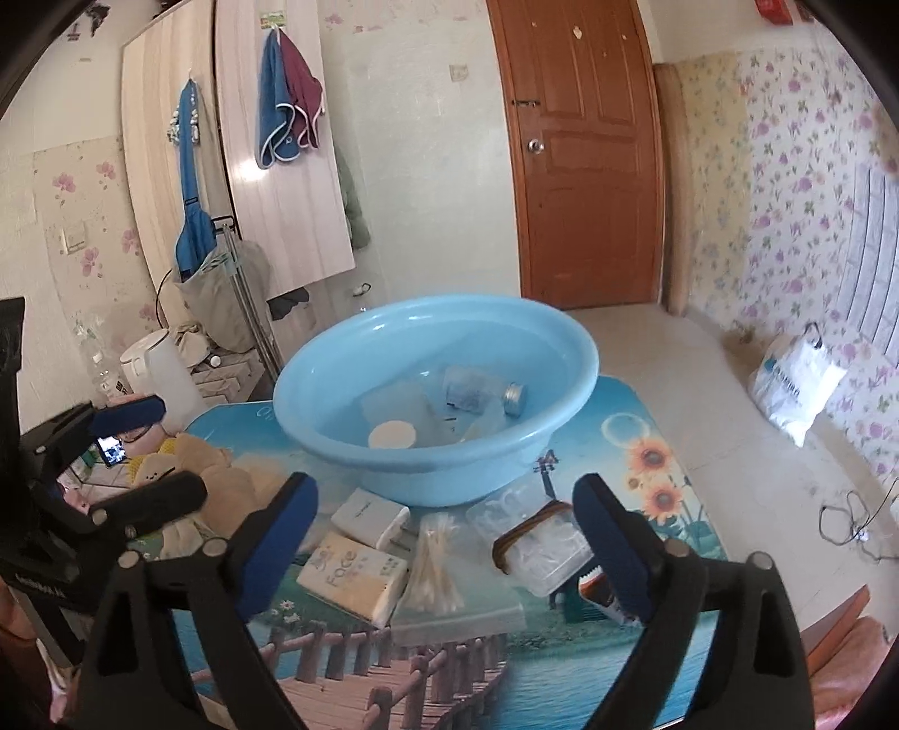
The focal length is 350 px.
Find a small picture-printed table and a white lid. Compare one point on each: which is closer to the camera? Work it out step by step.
Small picture-printed table: at (450, 674), depth ≈ 14.1 cm
White lid: at (392, 436), depth ≈ 26.5 cm
Comparison: 14.1 < 26.5
Answer: small picture-printed table
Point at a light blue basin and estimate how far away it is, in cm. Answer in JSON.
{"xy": [349, 450], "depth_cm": 17.9}
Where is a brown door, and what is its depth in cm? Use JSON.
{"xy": [585, 152], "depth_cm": 131.8}
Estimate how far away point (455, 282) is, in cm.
167.7
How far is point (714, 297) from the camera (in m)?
1.338
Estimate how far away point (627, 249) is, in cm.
160.6
